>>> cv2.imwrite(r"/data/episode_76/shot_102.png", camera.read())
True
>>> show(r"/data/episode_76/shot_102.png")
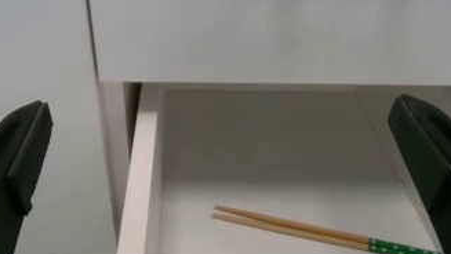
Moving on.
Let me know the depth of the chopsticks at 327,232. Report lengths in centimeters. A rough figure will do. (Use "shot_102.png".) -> 46
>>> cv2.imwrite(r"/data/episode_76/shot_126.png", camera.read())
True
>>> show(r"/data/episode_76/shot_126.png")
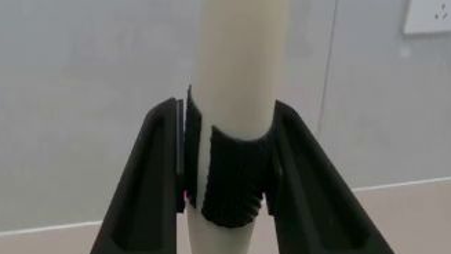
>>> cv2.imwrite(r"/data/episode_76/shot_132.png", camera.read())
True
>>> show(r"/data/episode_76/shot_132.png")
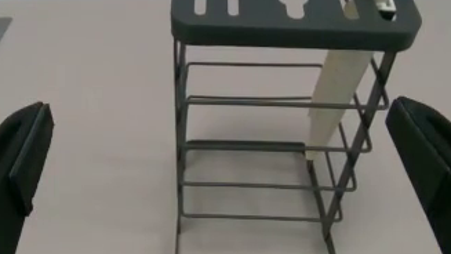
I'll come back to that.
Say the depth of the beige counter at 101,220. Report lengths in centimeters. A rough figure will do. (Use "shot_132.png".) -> 35
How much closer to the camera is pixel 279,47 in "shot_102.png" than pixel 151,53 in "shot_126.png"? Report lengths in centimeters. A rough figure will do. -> 22
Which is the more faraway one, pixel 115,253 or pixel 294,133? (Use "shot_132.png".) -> pixel 294,133
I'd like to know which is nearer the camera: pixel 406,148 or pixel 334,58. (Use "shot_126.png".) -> pixel 334,58
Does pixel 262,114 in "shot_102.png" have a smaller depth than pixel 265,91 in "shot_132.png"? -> no
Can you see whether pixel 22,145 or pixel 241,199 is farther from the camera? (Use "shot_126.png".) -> pixel 22,145
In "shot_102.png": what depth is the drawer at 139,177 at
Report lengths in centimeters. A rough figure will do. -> 33
